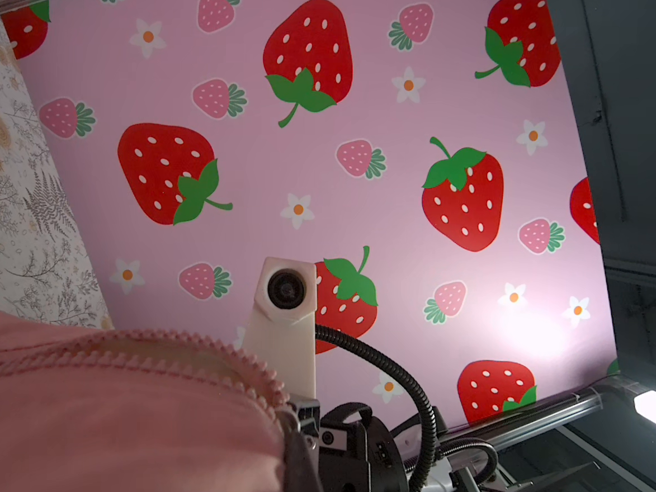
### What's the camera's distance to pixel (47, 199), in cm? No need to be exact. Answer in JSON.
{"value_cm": 50}

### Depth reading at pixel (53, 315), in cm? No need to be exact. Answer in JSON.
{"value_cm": 44}

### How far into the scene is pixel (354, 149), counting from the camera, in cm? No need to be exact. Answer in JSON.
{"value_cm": 72}

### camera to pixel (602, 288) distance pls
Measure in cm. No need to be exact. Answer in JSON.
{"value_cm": 85}

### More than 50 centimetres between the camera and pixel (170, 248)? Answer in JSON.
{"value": true}

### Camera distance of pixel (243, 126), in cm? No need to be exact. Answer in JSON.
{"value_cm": 67}

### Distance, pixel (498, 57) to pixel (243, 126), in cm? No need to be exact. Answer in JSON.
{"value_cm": 50}

